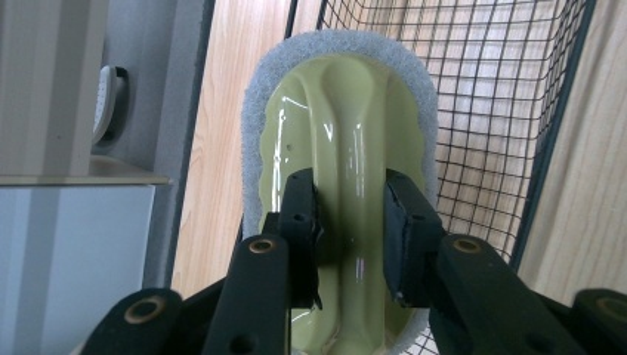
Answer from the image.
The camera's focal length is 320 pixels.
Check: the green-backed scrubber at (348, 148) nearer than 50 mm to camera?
No.
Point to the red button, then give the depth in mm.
Not in view.
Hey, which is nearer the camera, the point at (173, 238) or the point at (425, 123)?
The point at (425, 123).
